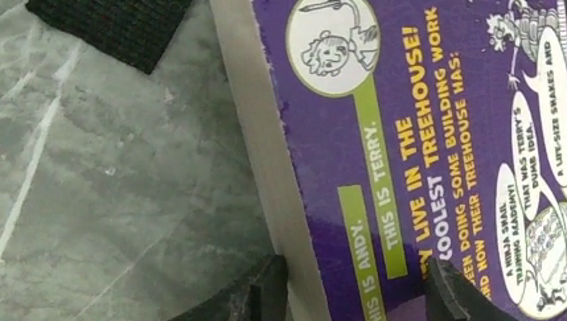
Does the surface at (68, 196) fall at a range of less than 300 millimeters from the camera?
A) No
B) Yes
B)
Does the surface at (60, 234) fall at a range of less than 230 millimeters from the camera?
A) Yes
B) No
A)
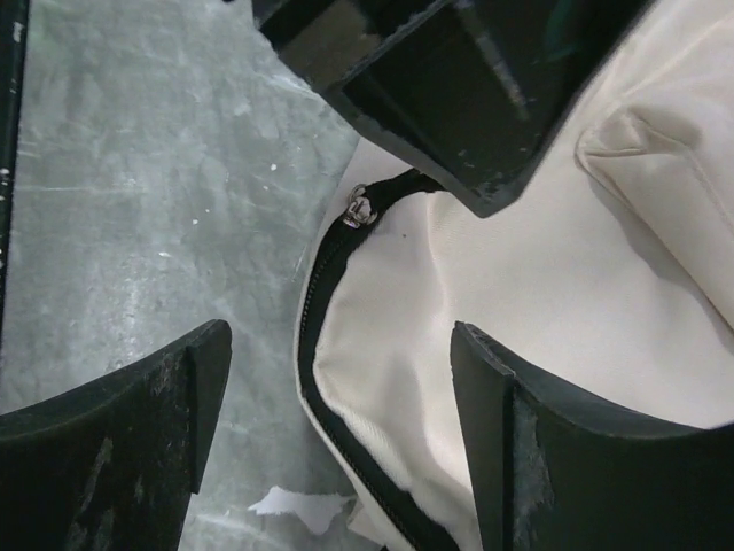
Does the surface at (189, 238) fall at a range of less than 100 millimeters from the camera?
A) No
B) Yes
A)
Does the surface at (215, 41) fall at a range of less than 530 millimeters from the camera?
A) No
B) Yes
B)
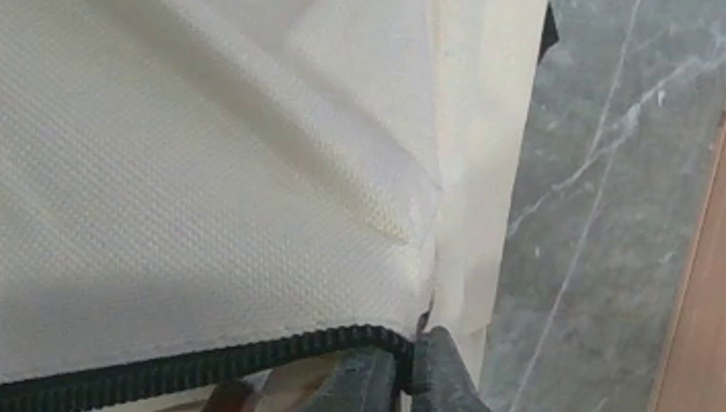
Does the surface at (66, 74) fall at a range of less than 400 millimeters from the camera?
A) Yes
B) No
A)
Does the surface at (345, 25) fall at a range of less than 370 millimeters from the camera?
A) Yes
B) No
A)
